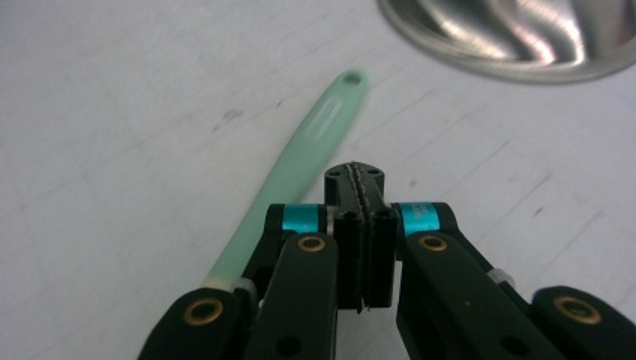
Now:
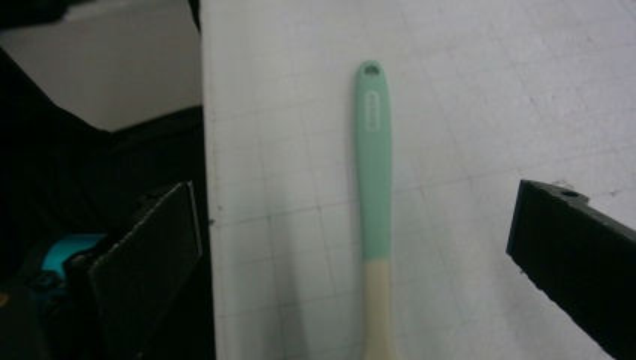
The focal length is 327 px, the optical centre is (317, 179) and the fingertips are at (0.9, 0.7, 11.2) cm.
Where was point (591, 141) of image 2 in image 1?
[255, 71]
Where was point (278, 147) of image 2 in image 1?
out of view
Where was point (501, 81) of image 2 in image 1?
[170, 51]
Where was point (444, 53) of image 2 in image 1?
[113, 45]
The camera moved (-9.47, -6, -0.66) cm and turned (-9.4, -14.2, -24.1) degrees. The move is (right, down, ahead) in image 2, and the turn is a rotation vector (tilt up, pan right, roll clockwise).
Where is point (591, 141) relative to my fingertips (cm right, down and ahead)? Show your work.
In image 1: (255, 71)
Lens distortion: small
With the camera's turn undone = (255, 71) rotated by (9.4, 14.2, 24.1) degrees = (398, 8)
Parallax in x = 398 − 591 = -193 px
Pixels from centre = 398 − 317 = 81 px
Depth = (focal length × move right − pixels from centre × move ahead) ÷ parallax = (327 × (-9.47) − 81 × (-0.66)) ÷ (-193) = (-3096.69 − (-53.46)) ÷ (-193) = -3043.23 ÷ (-193) = 15.8 cm
Right of the camera ≈ 13.4 cm
Down from the camera ≈ -1.9 cm
From the fingertips = (right, down, depth) − fingertips = (13.4, -1.9, 15.8) − (0.9, 0.7, 11.2) = (12.5, -2.6, 4.6) cm
Between the fingers? no
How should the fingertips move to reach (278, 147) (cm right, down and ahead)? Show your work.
In image 1: out of view, so can't triangulate
Estimated depth ≈ 16.5 cm
Right of the camera = (x − centre x) × depth ÷ focal length = (278 − 317) × 16.5 ÷ 327 = -2.0 cm
Down from the camera = (y − centre y) × depth ÷ focal length = (147 − 179) × 16.5 ÷ 327 = -1.6 cm
From the fingertips = (right, down, depth) − fingertips = (-2.0, -1.6, 16.5) − (0.9, 0.7, 11.2) = (-2.9, -2.3, 5.3) cm
Between the fingers? no
